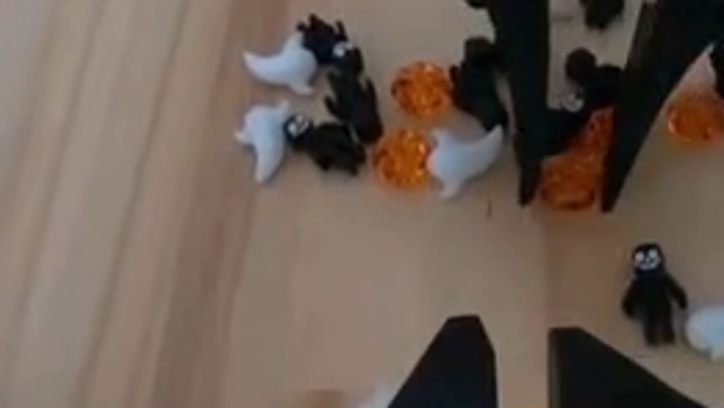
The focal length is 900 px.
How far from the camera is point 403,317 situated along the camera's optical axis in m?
0.320

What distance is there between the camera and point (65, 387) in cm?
33.4

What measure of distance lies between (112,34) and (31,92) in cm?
4.3

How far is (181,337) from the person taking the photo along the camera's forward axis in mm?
335

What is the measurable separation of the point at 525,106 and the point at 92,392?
18.2cm

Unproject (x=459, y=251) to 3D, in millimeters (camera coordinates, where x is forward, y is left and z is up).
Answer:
(329, -37, -17)

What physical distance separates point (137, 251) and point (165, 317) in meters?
0.033

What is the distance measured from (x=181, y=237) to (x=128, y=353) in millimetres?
49

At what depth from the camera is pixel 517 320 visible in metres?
0.309

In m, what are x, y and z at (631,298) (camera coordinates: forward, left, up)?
(0.299, -0.093, -0.032)

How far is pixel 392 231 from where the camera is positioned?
340 millimetres

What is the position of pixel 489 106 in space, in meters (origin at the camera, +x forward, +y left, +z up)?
(0.350, -0.051, 0.038)

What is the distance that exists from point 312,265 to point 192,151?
3.10 inches

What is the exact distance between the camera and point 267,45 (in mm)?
404

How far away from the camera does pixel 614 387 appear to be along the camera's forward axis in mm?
84

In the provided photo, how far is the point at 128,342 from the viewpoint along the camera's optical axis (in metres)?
0.338

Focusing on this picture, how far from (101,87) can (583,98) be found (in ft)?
0.688

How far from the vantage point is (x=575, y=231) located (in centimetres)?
32.3
